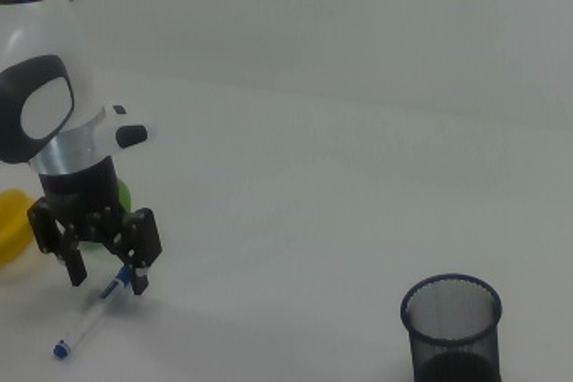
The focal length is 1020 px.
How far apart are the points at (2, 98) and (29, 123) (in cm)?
3.4
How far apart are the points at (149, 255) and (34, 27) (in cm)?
28.3
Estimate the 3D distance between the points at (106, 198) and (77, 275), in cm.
13.8
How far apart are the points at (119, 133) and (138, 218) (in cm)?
9.4
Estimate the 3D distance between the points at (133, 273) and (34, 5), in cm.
31.8
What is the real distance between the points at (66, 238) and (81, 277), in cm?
7.2
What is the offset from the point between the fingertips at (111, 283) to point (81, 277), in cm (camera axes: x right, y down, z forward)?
-3.6, -0.6, 1.1
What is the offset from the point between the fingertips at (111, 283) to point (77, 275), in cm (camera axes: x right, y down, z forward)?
-3.8, -0.9, 0.5
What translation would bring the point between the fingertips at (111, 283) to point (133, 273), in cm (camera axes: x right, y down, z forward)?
3.1, -1.6, -4.0
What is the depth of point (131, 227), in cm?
104.8
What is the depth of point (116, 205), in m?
1.061
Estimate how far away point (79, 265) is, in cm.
113.8
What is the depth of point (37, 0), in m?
0.927
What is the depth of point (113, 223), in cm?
106.0
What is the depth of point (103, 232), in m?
1.066
